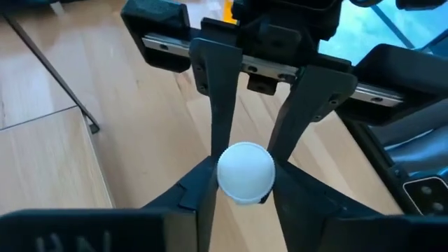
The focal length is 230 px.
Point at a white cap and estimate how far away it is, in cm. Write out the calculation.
Position in the image: (246, 166)
Endpoints: (224, 151), (266, 193)
Apparent size = √((266 - 224)² + (193 - 151)²) = 59 px
Physical size ≈ 2.4 cm
Depth = focal length · physical size / apparent size = 230 · 2.4 / 59 = 9.4 cm
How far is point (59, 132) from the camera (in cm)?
20.3
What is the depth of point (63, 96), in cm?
26.3
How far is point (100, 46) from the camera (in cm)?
30.4
